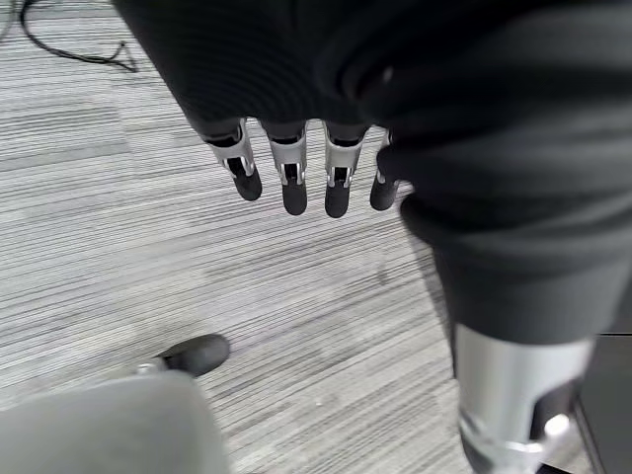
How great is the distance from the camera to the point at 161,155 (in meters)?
0.58

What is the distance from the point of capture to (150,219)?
0.56 metres

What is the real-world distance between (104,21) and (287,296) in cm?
64.5

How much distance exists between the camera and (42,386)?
474 mm

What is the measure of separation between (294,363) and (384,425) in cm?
22.3

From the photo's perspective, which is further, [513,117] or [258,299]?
[258,299]

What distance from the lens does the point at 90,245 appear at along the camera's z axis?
524mm

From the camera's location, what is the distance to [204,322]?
1.815 feet

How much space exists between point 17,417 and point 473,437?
0.29m

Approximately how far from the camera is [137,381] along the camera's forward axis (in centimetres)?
27.0

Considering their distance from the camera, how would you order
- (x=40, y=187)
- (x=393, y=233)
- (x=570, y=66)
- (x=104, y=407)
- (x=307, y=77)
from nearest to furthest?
(x=570, y=66) < (x=307, y=77) < (x=104, y=407) < (x=40, y=187) < (x=393, y=233)

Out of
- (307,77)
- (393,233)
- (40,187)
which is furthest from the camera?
(393,233)

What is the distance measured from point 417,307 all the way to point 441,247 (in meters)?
0.67

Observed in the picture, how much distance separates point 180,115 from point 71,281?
14.12 inches

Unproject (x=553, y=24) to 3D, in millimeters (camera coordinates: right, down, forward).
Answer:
(29, -29, 38)

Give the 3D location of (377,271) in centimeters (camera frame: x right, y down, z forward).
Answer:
(12.2, 3.5, 67.8)

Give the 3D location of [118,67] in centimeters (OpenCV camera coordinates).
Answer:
(-38.9, -35.7, 58.8)

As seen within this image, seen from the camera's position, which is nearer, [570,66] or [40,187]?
[570,66]

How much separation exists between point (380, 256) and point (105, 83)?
0.63 metres

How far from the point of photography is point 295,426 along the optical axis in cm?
56.5

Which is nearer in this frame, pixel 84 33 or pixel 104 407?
pixel 104 407

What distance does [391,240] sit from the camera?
27.75 inches

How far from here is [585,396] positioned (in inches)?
20.54
